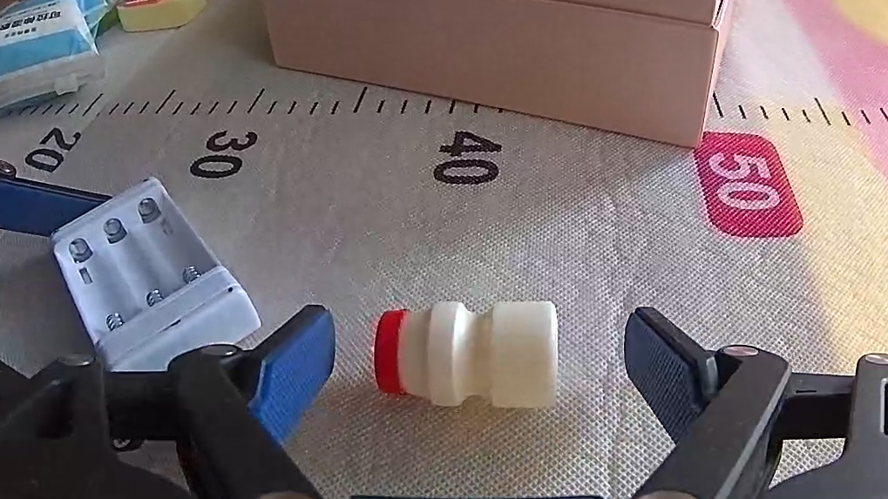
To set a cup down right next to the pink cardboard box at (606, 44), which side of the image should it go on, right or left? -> right
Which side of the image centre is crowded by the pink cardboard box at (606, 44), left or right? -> right
